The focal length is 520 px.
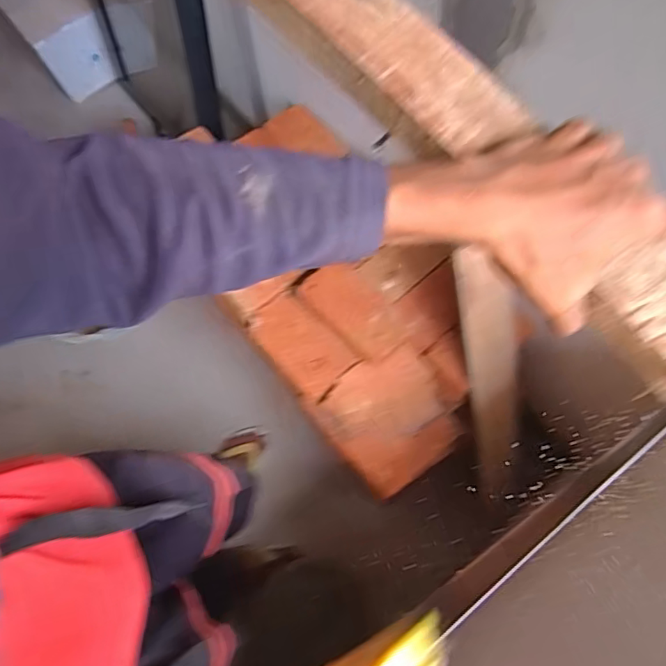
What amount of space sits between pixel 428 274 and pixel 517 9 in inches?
18.65

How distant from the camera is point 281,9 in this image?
1.098 feet

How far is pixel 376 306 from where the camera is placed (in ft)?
2.946

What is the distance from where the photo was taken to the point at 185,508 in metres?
0.593

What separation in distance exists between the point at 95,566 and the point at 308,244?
14.11 inches

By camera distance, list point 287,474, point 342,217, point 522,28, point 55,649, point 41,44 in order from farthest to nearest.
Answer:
point 41,44
point 287,474
point 522,28
point 55,649
point 342,217

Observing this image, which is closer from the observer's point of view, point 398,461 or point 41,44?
point 398,461

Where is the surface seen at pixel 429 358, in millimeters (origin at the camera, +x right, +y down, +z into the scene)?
(171, 45, 930)

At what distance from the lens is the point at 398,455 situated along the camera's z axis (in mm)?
959

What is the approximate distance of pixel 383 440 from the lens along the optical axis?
93.9 cm

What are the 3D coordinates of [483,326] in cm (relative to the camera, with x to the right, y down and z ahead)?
(23.4, -1.0, 81.5)

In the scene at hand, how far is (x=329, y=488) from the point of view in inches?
48.40

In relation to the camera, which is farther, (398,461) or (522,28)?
(398,461)

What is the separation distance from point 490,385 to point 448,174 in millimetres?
708

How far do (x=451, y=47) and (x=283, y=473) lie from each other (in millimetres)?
1090

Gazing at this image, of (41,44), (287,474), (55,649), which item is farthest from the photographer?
(41,44)

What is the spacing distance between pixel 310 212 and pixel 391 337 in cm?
66.7

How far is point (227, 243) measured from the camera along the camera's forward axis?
0.257m

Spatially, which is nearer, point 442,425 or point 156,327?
point 442,425

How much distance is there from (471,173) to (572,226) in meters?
0.057

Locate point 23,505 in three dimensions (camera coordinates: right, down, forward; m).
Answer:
(-0.252, 0.140, 0.427)

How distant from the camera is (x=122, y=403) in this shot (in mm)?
1348

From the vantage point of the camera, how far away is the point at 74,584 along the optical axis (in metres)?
0.422
